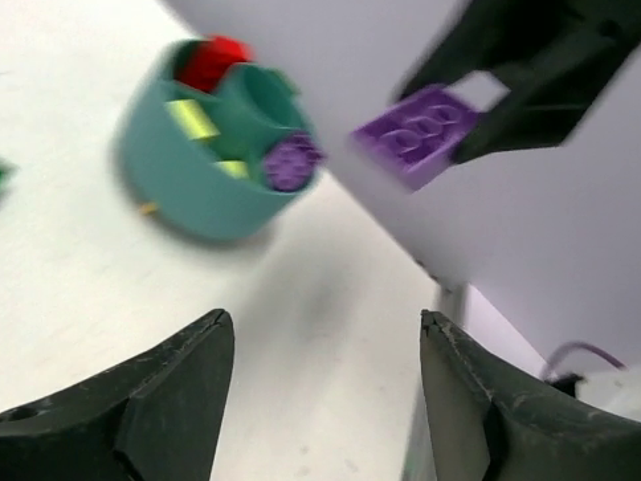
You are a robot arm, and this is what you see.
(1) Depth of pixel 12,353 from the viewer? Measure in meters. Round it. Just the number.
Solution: 0.30
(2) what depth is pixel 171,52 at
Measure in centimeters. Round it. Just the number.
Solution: 40
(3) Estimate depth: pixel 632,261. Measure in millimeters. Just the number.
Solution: 656
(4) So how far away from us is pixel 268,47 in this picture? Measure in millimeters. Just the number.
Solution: 640
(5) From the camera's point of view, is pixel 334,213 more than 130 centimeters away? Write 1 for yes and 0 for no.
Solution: 0
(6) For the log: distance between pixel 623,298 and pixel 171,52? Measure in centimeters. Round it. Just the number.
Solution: 64
